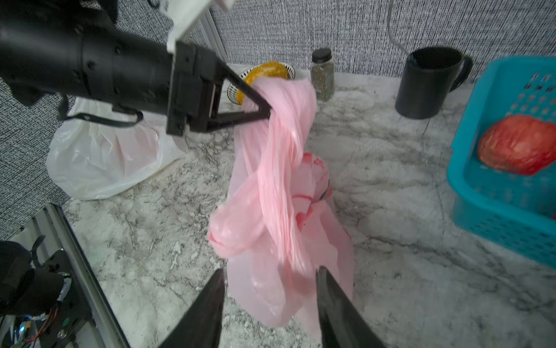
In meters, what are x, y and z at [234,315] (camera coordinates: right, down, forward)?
(-0.052, 0.196, 0.278)

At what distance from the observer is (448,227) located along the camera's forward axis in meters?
0.274

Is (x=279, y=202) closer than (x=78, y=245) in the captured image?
Yes

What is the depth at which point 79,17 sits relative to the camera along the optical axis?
140mm

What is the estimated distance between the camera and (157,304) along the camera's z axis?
31.6 centimetres

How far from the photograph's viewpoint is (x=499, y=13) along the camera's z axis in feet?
1.169

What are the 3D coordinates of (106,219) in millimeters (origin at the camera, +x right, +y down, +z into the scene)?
(-392, 113, 464)

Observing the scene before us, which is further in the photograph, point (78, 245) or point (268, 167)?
point (78, 245)

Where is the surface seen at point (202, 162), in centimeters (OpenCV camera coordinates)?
(-17.4, -1.5, 49.7)

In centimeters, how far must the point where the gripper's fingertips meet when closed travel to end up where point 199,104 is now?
13.2

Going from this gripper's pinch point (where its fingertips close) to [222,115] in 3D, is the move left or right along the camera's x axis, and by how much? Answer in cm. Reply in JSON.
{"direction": "left", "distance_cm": 5.1}

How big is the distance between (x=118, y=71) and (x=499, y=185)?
0.478m

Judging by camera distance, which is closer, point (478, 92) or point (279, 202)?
point (279, 202)

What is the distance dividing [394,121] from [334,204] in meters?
0.228

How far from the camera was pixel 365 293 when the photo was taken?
0.831 ft

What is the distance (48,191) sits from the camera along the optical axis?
55.6 centimetres

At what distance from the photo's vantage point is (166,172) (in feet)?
1.667

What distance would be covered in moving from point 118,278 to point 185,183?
8.11 inches

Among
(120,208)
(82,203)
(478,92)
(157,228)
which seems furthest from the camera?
(82,203)

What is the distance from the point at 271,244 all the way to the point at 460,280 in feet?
0.861

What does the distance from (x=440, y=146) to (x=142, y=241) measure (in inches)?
23.55

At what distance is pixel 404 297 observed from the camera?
0.242m

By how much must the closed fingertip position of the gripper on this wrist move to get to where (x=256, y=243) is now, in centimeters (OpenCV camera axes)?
(-1.1, 0.0, 4.8)

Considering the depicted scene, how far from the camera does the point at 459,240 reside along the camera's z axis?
26.1 centimetres

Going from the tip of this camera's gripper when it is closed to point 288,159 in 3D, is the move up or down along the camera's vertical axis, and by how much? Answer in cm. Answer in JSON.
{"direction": "up", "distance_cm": 5.8}

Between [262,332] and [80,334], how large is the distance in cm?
31.4

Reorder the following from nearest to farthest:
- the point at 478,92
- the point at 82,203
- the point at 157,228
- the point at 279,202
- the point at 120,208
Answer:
the point at 279,202, the point at 478,92, the point at 157,228, the point at 120,208, the point at 82,203
